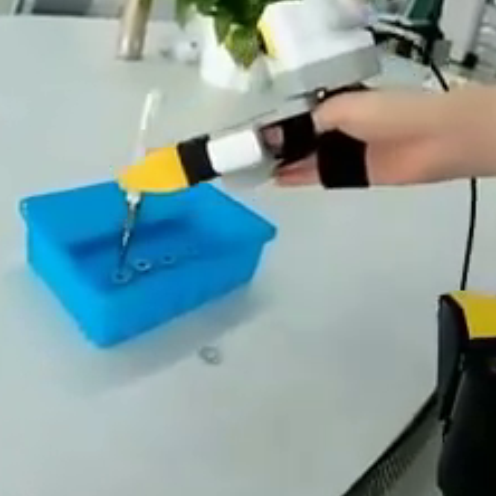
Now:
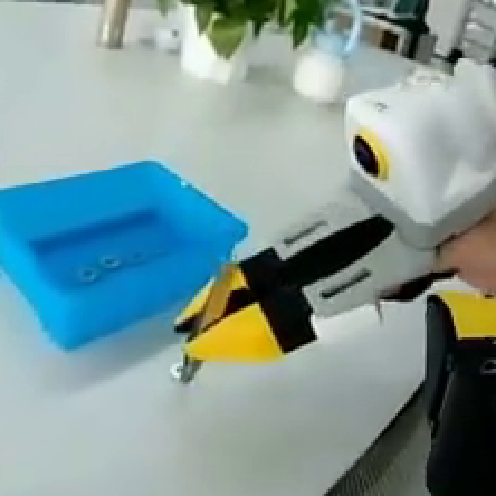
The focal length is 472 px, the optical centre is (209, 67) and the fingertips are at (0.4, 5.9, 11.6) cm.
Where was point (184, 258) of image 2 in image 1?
[214, 260]
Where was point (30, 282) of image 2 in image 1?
[65, 284]
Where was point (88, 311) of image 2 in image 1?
[122, 312]
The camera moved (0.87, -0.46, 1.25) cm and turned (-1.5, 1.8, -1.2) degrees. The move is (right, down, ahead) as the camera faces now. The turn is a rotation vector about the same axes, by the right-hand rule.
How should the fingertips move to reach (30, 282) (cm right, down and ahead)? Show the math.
In image 1: (65, 284)
Lens distortion: too large to triangulate
Estimated depth ~ 26.9 cm
Right of the camera ~ -11.7 cm
Down from the camera ~ 14.0 cm
From the fingertips = (right, down, depth) - fingertips = (-11.7, 14.0, 26.9) - (0.4, 5.9, 11.6) = (-12.1, 8.1, 15.3) cm
Between the fingers? no
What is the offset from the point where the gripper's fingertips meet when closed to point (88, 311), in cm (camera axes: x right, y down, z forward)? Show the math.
In image 1: (122, 312)
Lens distortion: too large to triangulate
Estimated depth ~ 25.2 cm
Right of the camera ~ -7.3 cm
Down from the camera ~ 14.8 cm
From the fingertips = (right, down, depth) - fingertips = (-7.3, 14.8, 25.2) - (0.4, 5.9, 11.6) = (-7.7, 8.9, 13.6) cm
Between the fingers? no
